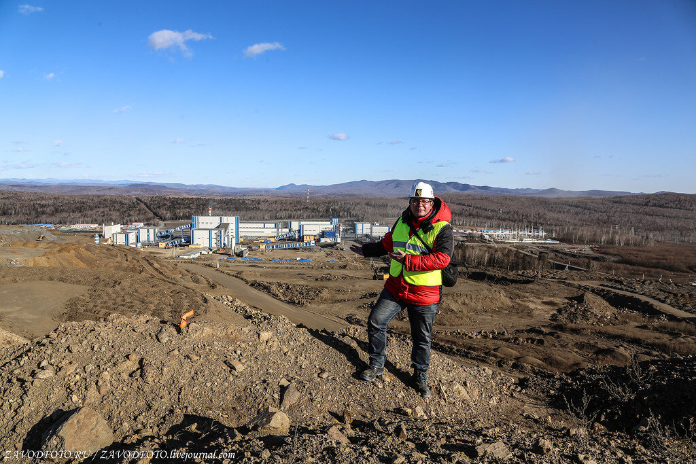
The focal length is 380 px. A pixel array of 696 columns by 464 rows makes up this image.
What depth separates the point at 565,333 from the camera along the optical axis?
17.0 meters

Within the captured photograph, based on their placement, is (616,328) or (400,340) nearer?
(400,340)

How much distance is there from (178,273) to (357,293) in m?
12.1

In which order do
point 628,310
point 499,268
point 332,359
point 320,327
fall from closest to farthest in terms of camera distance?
point 332,359 < point 320,327 < point 628,310 < point 499,268

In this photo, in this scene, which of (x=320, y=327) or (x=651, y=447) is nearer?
(x=651, y=447)

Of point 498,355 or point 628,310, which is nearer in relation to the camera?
point 498,355

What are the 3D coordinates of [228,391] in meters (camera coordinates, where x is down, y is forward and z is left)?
(1.79, 4.26, 1.34)

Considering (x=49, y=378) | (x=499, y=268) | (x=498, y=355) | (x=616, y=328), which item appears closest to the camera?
(x=49, y=378)

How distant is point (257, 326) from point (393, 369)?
2218 mm

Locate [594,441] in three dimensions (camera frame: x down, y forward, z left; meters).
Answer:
(1.95, 3.53, -2.29)

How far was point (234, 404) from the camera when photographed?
411 centimetres

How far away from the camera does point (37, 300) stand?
9516 mm

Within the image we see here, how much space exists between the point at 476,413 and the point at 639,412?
1874 mm

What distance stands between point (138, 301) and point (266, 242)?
5129 centimetres

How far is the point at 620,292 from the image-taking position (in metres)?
30.5

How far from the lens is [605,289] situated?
31.9 m

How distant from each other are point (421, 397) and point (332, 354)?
1276mm

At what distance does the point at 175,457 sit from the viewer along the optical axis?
2.86m

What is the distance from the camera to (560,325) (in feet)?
61.9

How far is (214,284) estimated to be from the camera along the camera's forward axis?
944 inches

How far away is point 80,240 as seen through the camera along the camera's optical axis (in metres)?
46.1

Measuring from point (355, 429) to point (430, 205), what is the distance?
8.15 ft

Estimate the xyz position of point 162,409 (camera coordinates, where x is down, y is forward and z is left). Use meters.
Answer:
(1.80, 3.84, 1.87)
